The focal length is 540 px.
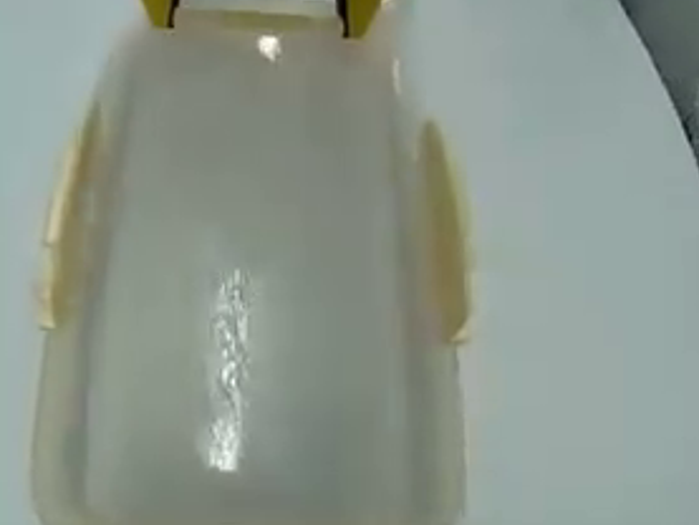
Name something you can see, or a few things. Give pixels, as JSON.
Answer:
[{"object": "clear plastic food container", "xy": [248, 309]}]

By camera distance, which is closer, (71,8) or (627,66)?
(71,8)

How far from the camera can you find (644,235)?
0.20m

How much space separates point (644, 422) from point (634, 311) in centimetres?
4.1

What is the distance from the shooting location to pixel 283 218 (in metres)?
0.15

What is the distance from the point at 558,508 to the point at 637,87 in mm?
213

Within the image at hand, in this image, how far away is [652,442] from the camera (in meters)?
0.16

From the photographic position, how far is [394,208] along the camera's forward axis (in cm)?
15.7

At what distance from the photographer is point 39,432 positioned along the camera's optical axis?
12.1 centimetres

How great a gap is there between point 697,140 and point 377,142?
19.8 cm

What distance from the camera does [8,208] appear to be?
15.1cm

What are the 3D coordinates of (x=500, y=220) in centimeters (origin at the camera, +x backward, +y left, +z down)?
(-18.3, -5.3, -1.5)

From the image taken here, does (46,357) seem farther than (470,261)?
No

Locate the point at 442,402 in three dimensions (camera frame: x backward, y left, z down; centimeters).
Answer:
(-13.8, -2.6, 3.6)

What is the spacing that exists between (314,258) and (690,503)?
0.16 m

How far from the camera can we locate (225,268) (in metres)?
0.14

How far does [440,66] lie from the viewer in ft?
0.70

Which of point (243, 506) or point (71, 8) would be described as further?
point (71, 8)
